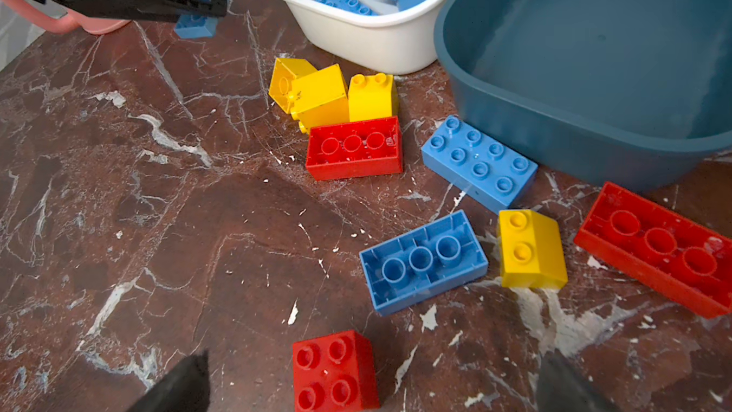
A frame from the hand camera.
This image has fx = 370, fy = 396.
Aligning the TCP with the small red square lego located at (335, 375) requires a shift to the left.
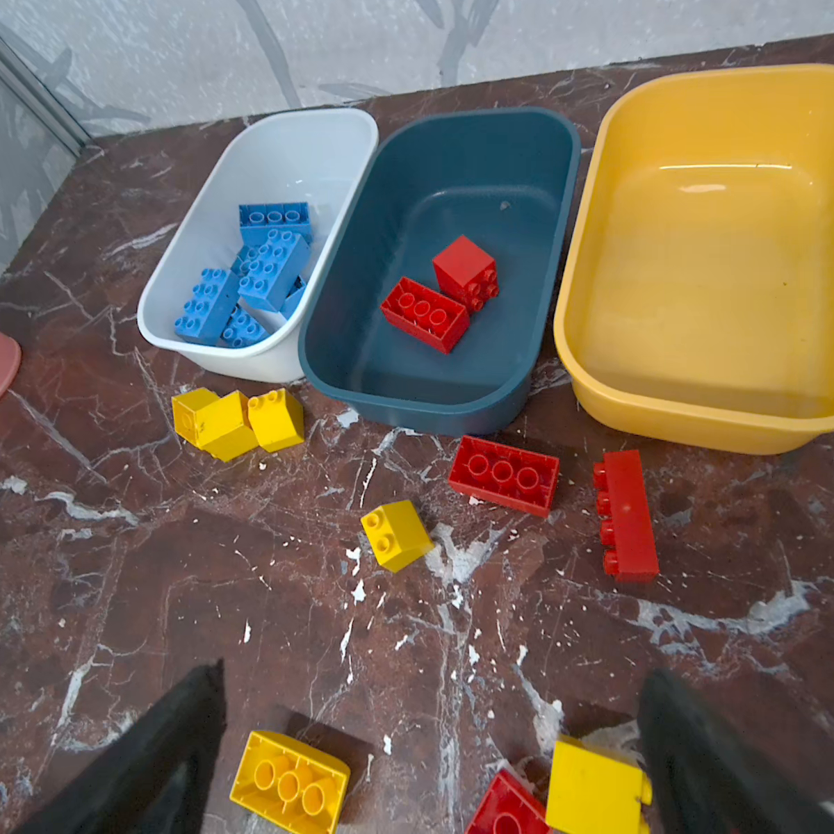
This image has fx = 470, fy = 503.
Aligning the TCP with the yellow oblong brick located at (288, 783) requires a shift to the left.
